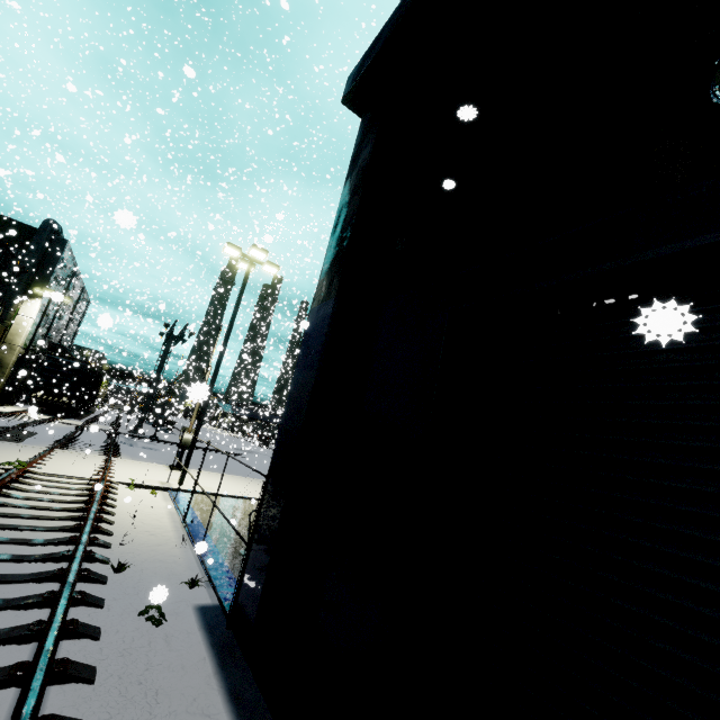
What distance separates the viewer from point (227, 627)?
16.8ft

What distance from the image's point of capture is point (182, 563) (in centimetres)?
706

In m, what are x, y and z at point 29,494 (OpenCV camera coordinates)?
(-8.16, 3.32, 8.90)

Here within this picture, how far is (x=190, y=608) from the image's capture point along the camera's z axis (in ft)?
18.0

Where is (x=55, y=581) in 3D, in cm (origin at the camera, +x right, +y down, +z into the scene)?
(-434, 315, 513)

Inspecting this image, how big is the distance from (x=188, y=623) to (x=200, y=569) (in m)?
2.00

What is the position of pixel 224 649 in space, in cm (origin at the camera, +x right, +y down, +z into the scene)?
(-175, 375, 466)

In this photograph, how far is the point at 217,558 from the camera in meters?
7.60

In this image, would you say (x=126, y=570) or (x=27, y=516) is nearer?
(x=126, y=570)

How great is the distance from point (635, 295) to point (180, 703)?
1502cm

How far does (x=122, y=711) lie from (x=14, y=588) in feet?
9.26

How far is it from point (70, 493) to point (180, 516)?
2.93 metres

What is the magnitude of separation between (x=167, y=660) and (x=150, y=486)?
32.2ft

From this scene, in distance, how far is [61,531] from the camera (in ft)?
22.8

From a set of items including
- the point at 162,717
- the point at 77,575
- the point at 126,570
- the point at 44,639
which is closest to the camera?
the point at 162,717

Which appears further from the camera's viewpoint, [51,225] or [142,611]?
[51,225]

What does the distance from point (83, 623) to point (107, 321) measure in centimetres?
383

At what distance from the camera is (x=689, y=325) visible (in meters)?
1.34

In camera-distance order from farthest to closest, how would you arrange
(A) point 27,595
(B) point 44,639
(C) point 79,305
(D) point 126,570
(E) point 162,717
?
(C) point 79,305
(D) point 126,570
(A) point 27,595
(B) point 44,639
(E) point 162,717

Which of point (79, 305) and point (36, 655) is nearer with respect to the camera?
point (36, 655)

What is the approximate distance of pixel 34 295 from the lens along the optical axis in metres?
30.4

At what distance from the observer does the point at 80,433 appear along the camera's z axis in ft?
76.7

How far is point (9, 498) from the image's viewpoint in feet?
27.0
